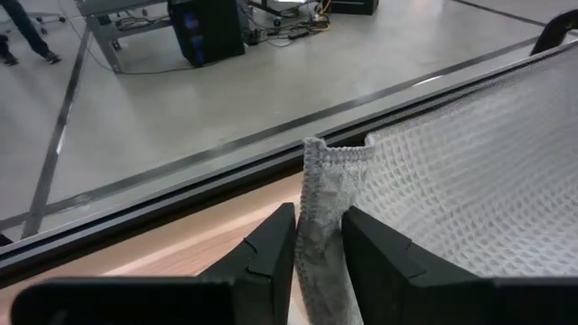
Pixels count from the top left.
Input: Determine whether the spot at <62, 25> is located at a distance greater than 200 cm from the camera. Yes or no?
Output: yes
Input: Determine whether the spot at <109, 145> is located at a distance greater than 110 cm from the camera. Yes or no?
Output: yes
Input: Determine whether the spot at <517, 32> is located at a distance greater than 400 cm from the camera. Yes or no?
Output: no
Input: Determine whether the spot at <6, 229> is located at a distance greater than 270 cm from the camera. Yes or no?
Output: no
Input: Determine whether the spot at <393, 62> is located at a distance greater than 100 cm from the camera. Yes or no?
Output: yes
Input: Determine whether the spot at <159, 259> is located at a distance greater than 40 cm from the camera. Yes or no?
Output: no
